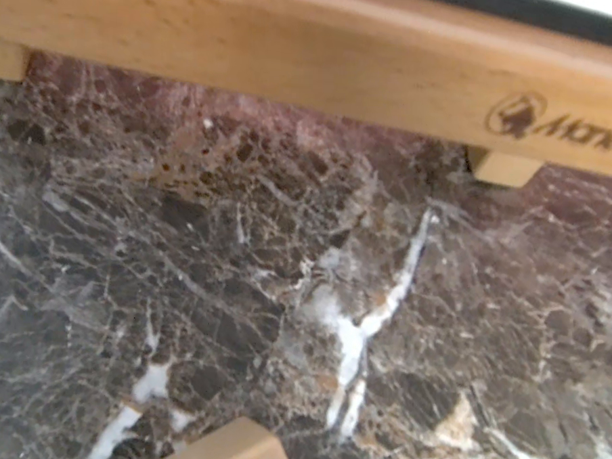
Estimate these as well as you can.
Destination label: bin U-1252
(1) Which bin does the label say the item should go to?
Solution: The item should go to bin U-1252.
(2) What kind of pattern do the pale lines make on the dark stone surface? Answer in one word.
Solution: Veined
(3) Figure out whether pixel (611, 135) or pixel (84, 30) is nearer the camera.
Solution: Pixel (84, 30)
(4) what is distance of pixel (118, 289) to the camera
Solution: 11.5 cm
(5) What distance separates pixel (459, 55) from the camera?
Solution: 9.3 cm
(6) Which would the camera see as farther away: pixel (575, 13) or the spot at pixel (208, 31)?
Solution: Pixel (575, 13)
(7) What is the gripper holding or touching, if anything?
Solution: No gripper is clearly visible
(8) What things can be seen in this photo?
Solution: A light wooden bar with dark printing on it, some smaller wooden pieces, and a brown and grey stone surface with white streaks.
